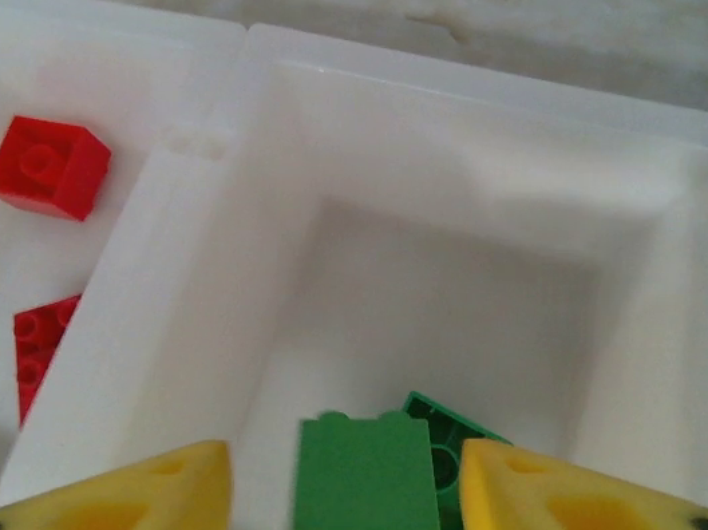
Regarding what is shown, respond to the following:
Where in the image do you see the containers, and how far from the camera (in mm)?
(478,102), 117 mm

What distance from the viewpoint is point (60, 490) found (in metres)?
0.07

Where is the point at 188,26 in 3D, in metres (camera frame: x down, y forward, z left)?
(-0.061, 0.133, 0.042)

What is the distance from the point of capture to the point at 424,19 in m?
0.22

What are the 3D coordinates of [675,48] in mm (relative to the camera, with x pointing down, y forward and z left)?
(-83, 204, -124)

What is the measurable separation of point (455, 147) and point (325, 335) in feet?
0.26

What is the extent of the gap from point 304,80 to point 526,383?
0.377ft

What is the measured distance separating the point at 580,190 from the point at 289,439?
116 mm

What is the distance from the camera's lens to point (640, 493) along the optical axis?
7.1cm

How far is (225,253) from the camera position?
0.12 meters

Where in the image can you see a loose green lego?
(364,503)

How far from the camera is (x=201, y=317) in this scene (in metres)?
0.12

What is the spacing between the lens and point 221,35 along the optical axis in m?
0.13

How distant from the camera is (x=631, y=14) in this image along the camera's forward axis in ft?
0.69

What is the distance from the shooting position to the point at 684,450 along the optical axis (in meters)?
0.10

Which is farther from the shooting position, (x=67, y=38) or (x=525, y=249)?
(x=525, y=249)

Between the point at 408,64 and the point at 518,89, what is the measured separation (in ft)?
0.08

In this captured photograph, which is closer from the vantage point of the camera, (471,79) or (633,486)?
(633,486)

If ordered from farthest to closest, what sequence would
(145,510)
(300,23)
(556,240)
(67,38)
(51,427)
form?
(300,23), (556,240), (67,38), (51,427), (145,510)
